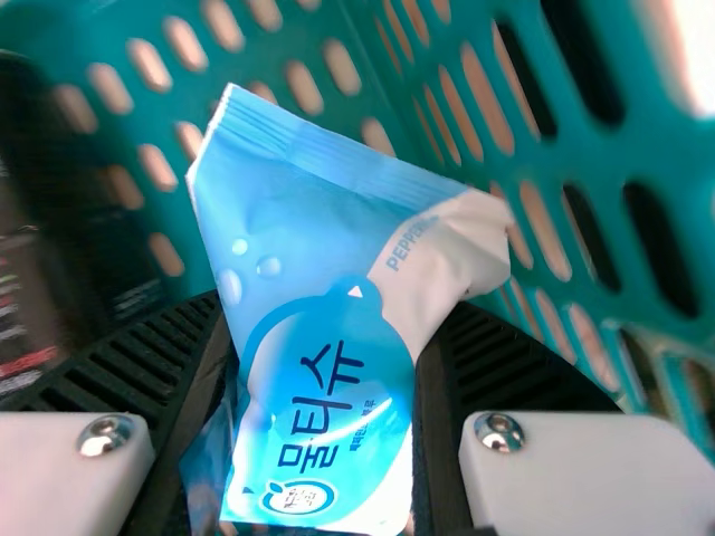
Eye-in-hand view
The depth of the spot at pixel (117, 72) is 18.3 cm.
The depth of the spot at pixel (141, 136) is 18.9 cm.
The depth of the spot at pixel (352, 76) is 18.3 cm.
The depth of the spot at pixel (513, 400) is 8.1 cm.
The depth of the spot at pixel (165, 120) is 18.8 cm.
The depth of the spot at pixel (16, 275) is 14.7 cm.
